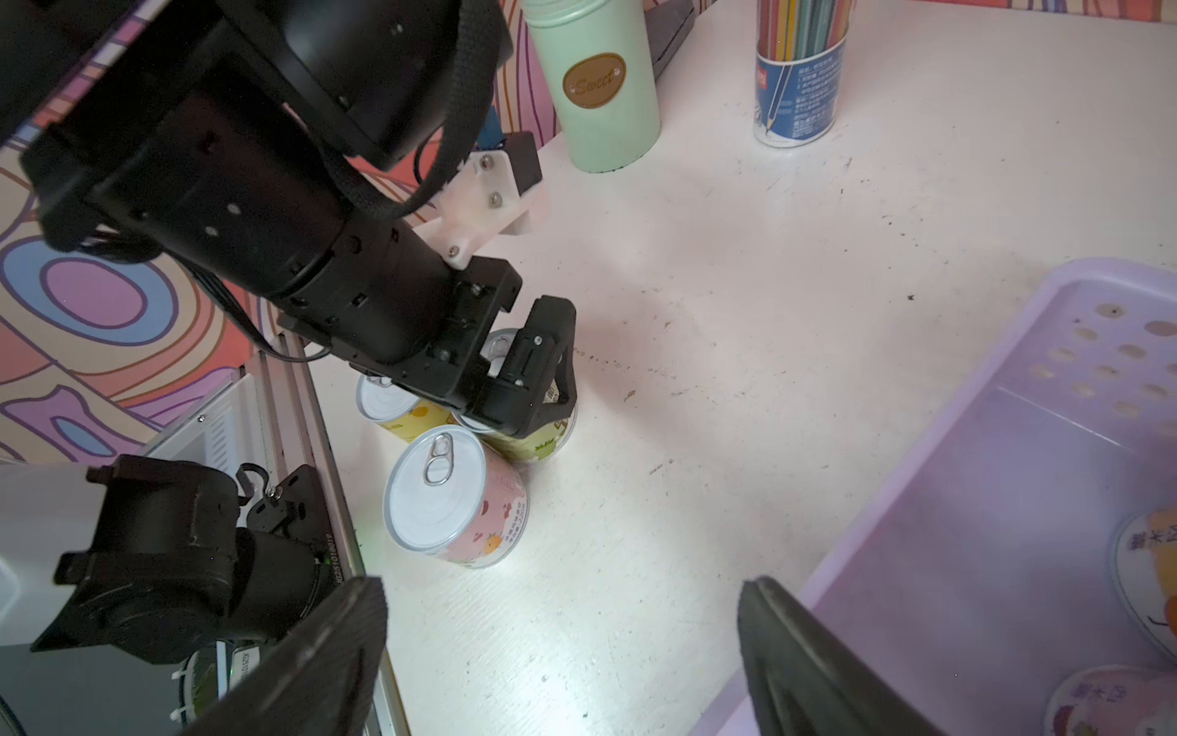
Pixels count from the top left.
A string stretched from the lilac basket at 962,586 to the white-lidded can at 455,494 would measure 10in.
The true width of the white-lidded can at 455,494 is 4in.
